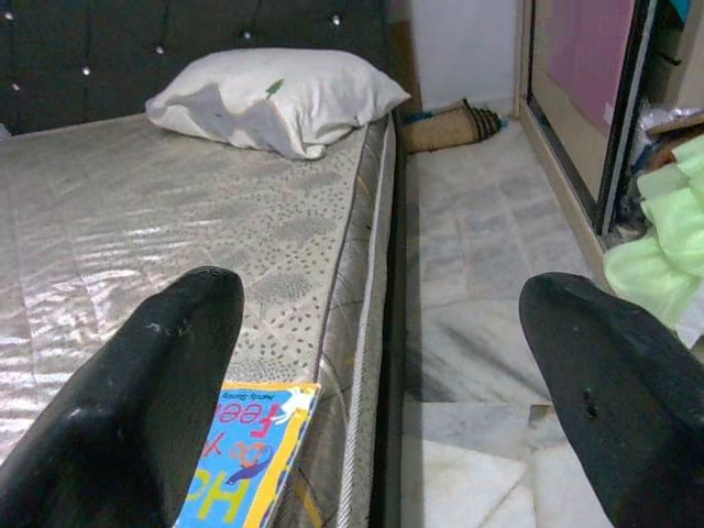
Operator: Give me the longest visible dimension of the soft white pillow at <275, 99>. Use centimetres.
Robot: 67.6 centimetres
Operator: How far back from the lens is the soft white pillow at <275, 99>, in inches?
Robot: 36.7 inches
